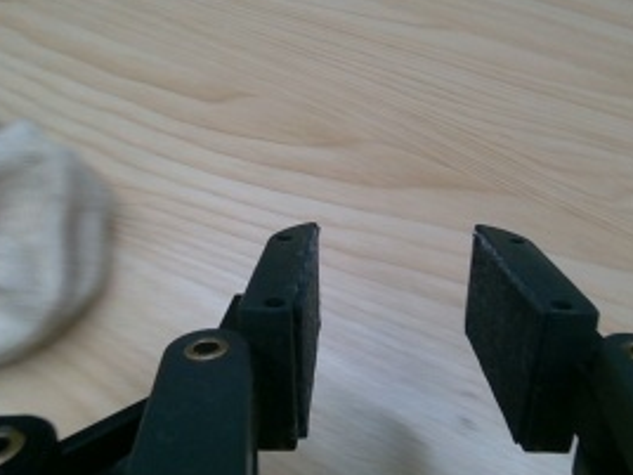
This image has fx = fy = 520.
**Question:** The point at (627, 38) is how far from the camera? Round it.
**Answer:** 25 cm

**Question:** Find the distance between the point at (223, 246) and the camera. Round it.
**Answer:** 16 cm

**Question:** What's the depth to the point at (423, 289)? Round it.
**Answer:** 15 cm

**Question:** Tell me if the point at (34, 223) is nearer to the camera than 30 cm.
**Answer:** yes

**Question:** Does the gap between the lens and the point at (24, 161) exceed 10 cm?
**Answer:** yes

